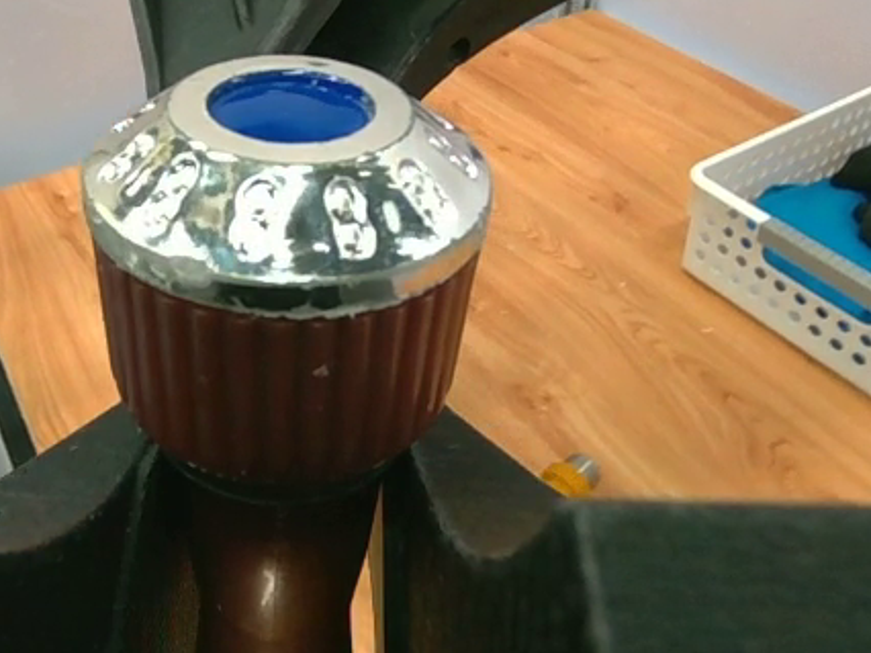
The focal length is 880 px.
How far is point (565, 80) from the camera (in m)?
0.85
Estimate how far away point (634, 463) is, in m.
0.49
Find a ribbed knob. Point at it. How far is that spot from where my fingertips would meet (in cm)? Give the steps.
Where the fingertips would meet: pixel (296, 358), depth ≈ 14.9 cm
Ribbed knob: pixel (287, 195), depth ≈ 7.2 cm
Ahead = object depth - fingertip depth = 7.2 - 14.9 = -7.7 cm
Right of the fingertips ≈ 0.2 cm
Down from the fingertips ≈ -2.3 cm
Total distance = √(ahead² + right² + down²) = √((-7.7)² + 0.2² + (-2.3)²) = 8.0 cm
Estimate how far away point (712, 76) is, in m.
0.85
